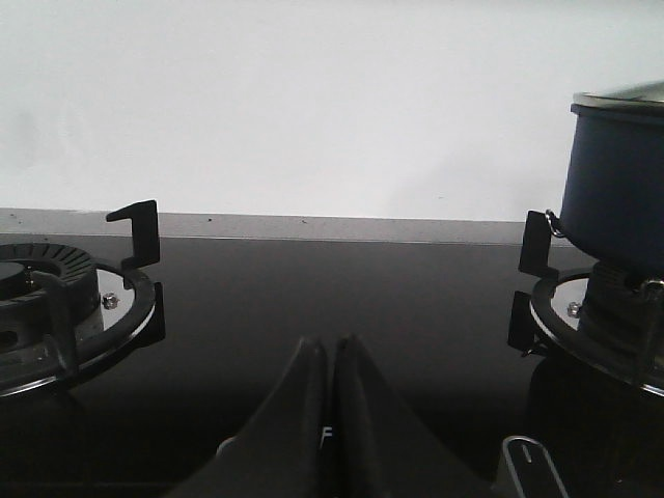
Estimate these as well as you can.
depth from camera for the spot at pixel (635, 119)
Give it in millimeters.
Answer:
~263 mm
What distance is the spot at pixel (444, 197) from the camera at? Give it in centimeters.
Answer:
~58.3 cm
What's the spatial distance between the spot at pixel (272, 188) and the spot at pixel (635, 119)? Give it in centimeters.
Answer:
~37.8 cm
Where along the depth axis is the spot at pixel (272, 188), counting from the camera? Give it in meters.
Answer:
~0.569 m
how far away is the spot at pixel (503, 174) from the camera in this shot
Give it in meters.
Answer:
~0.577 m
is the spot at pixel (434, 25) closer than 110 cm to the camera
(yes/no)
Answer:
yes
